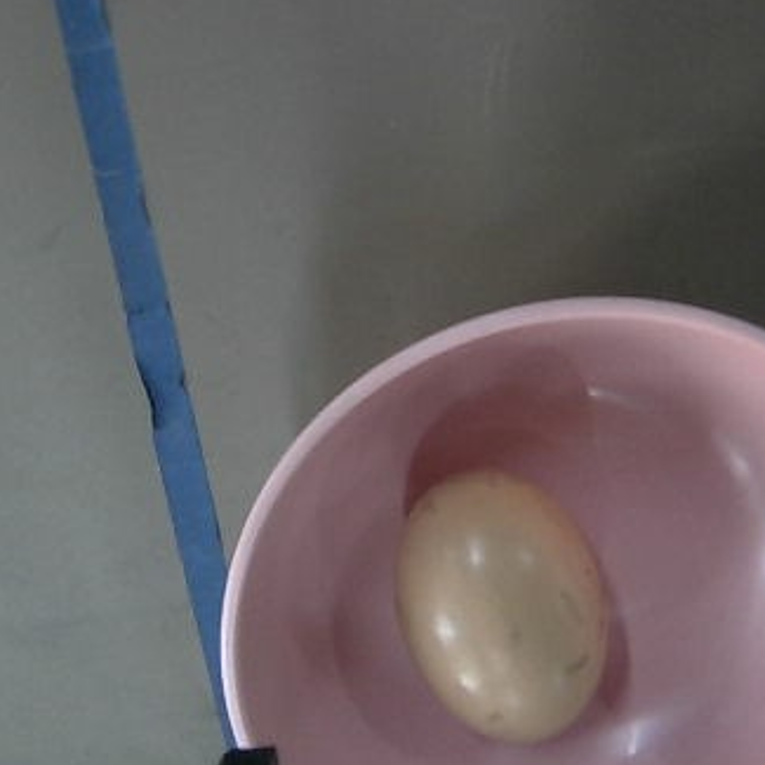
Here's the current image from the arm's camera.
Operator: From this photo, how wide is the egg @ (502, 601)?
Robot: 42 mm
